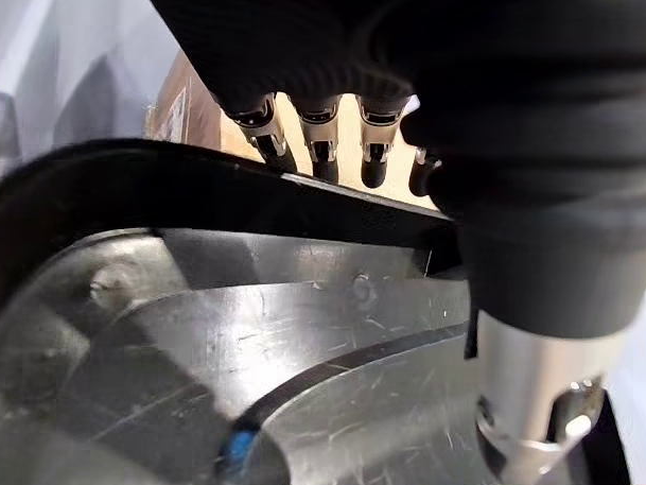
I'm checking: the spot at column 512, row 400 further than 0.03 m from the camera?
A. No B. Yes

B. Yes

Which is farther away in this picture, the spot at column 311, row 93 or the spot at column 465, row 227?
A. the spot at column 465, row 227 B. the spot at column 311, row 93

B. the spot at column 311, row 93

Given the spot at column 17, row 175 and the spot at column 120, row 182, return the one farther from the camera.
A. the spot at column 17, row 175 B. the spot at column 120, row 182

B. the spot at column 120, row 182

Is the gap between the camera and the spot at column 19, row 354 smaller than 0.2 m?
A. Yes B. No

A. Yes

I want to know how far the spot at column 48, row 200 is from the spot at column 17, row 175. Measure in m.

0.012 m

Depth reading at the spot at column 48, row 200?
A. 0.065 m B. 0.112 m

B. 0.112 m

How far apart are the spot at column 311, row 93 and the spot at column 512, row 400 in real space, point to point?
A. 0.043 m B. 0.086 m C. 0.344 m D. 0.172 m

B. 0.086 m

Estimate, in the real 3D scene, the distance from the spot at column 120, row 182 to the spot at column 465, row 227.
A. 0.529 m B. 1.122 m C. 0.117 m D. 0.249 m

C. 0.117 m

